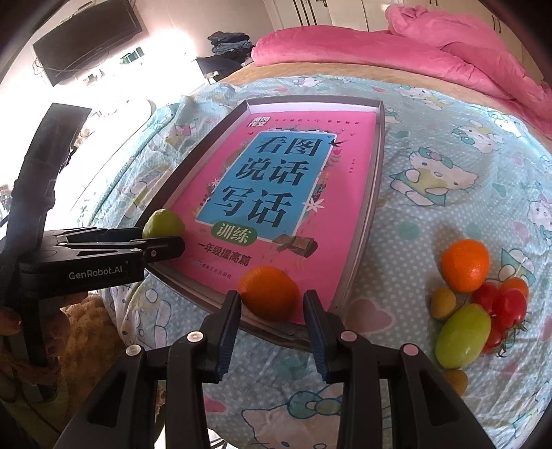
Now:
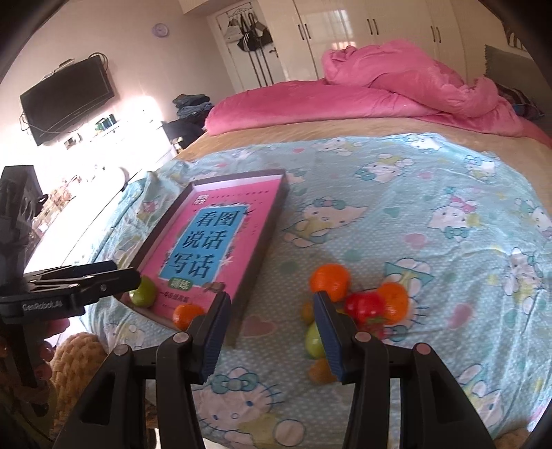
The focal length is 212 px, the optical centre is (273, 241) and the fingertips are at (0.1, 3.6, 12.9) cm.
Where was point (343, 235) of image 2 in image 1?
[465, 202]
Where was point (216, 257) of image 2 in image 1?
[296, 198]
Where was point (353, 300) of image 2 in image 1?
[488, 294]
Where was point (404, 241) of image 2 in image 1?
[513, 228]
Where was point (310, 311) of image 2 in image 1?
[450, 301]
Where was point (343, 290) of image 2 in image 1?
[483, 277]
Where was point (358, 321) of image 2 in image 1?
[501, 325]
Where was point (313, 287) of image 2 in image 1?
[446, 265]
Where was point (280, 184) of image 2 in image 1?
[377, 117]
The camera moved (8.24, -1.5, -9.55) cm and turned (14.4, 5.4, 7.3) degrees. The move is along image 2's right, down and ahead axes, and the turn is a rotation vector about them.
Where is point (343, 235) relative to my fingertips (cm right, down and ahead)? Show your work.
Match in image 1: (465, 202)
Lens distortion: too large to triangulate
Depth ~ 26.9 cm
Right of the camera ~ 9.2 cm
Down from the camera ~ -0.8 cm
From the fingertips = (right, down, depth) - fingertips = (9.2, -0.8, 26.9) - (0.1, 3.6, 12.9) = (9.1, -4.4, 14.0) cm
Between the fingers? no
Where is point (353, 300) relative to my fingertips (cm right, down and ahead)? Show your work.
Match in image 1: (488, 294)
Lens distortion: too large to triangulate
Depth ~ 18.8 cm
Right of the camera ~ 7.6 cm
Down from the camera ~ 5.6 cm
From the fingertips = (right, down, depth) - fingertips = (7.6, 5.6, 18.8) - (0.1, 3.6, 12.9) = (7.5, 2.0, 5.9) cm
Between the fingers? no
